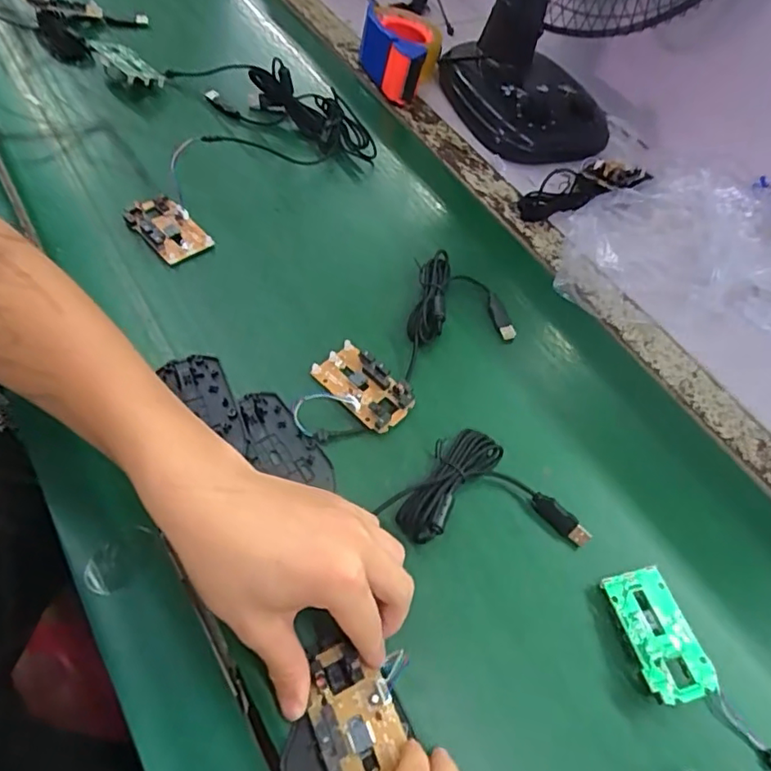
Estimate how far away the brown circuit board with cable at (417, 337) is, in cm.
47.8
